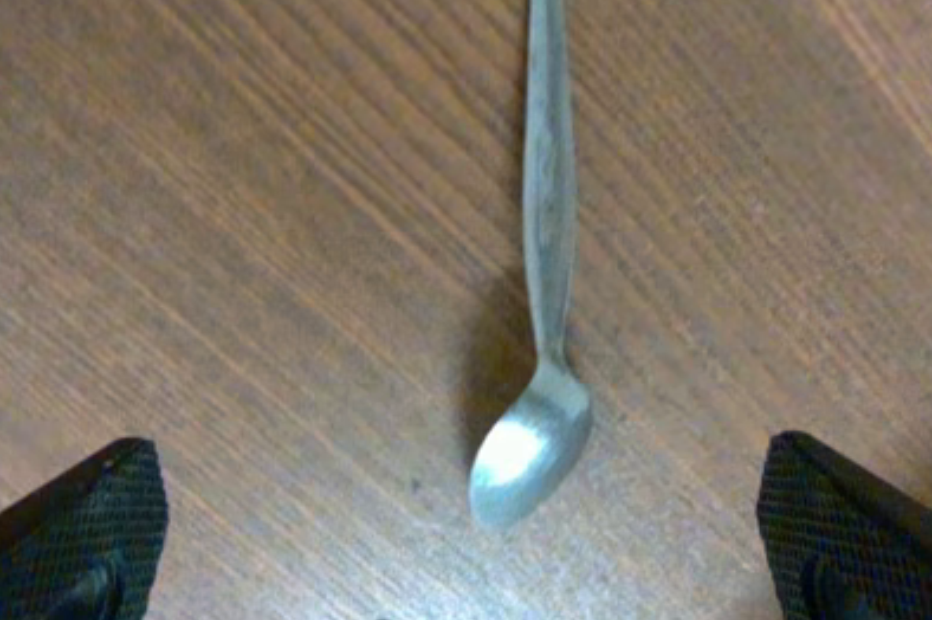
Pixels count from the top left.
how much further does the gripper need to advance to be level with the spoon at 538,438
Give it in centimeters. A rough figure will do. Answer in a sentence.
The forward offset of the spoon at 538,438 from the gripper's fingertips along the gripper's axis is 6 centimeters.

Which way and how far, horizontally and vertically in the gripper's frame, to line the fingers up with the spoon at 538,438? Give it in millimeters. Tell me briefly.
It's 16 millimeters right and 51 millimeters down.

